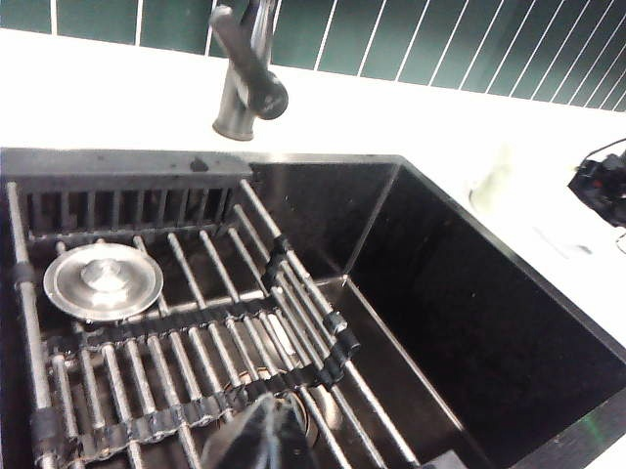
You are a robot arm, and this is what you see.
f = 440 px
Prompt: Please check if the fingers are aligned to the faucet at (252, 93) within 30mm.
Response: no

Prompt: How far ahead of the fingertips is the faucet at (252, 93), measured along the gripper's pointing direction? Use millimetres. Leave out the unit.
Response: 362

